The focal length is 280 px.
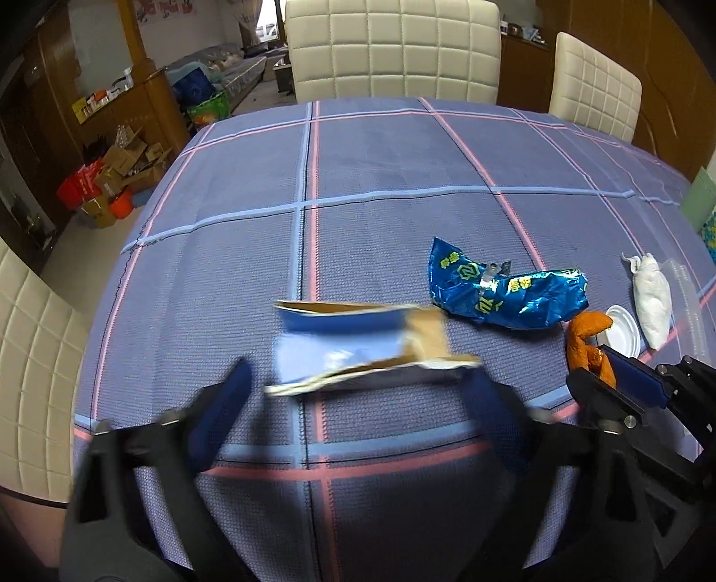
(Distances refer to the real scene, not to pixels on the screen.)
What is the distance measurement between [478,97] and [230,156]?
46.7 cm

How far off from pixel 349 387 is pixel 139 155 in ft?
7.317

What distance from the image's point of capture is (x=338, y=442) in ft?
0.359

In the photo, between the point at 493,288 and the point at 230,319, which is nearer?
the point at 493,288

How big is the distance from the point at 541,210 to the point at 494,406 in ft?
0.599

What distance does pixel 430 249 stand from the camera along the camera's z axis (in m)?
0.165

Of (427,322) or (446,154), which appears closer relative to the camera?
(427,322)

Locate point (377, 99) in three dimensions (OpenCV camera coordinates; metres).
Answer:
(0.029, -0.259, 0.317)

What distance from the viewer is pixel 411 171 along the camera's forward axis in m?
0.212

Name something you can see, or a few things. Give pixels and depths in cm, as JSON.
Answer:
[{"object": "crumpled blue foil wrapper", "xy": [500, 295], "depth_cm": 11.4}]

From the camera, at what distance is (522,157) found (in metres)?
0.232

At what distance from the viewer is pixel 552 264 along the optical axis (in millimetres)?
155

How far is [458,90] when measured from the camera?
1.323ft

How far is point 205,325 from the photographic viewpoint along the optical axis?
0.473ft

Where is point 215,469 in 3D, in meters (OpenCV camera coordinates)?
(-0.069, 0.089, 0.100)

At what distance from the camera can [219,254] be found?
0.173m

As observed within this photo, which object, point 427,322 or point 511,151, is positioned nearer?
point 427,322

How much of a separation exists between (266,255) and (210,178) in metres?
0.138
